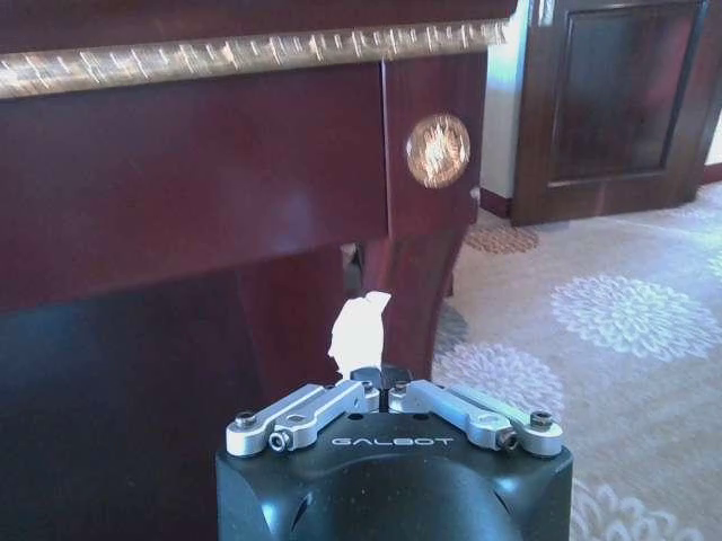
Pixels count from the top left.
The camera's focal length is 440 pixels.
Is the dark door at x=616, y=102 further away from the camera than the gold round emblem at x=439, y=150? yes
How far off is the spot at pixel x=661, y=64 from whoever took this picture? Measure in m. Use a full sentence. Seen from the camera, the spot at pixel x=661, y=64 lies at a depth of 1.653 m.
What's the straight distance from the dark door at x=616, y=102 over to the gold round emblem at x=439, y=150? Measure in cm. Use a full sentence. The gold round emblem at x=439, y=150 lies at a distance from the dark door at x=616, y=102 of about 181.2 cm.
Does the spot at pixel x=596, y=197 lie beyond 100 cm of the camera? yes
